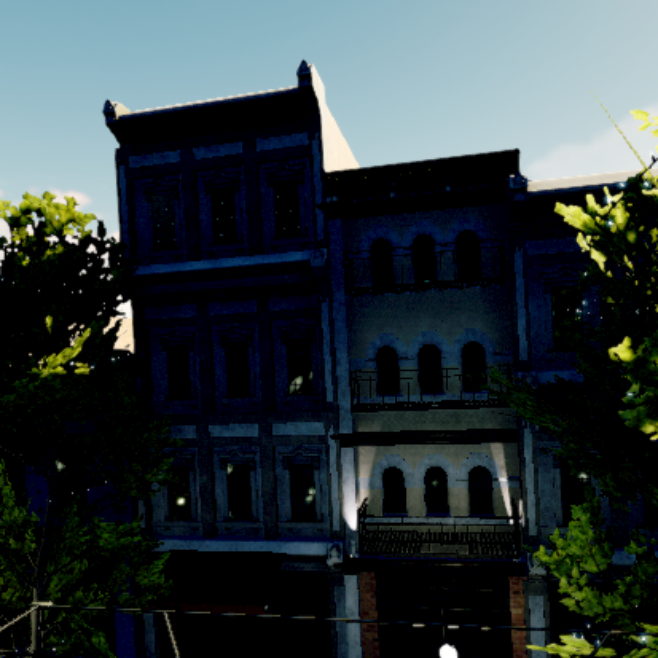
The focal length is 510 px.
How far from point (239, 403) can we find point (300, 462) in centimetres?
217

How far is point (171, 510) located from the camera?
1289 cm

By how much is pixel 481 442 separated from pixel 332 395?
3.55 metres

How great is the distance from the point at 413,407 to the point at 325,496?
3441mm

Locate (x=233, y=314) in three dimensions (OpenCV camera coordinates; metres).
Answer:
(-2.34, -0.33, 12.75)

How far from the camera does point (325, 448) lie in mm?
11768

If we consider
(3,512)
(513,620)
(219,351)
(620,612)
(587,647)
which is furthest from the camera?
(219,351)

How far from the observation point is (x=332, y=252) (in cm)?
1196

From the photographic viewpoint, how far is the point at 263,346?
12.5 meters

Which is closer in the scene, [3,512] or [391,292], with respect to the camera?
[3,512]

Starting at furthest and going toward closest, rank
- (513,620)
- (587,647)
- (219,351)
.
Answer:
(219,351) → (513,620) → (587,647)

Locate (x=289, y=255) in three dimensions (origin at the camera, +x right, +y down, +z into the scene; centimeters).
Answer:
(-91, -168, 1196)

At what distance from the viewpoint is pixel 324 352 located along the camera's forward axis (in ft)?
38.9

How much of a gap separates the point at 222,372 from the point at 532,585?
867 centimetres

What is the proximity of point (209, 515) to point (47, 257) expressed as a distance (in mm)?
7020

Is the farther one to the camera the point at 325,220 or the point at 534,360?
the point at 325,220

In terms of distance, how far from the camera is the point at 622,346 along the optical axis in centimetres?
553

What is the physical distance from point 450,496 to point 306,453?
3.45 m

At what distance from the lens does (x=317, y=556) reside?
11.5 m

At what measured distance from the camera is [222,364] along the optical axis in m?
13.0

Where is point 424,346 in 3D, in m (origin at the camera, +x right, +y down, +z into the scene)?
(2.22, 0.42, 11.70)

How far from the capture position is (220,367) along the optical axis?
1302 cm

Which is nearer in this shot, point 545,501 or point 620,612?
point 620,612
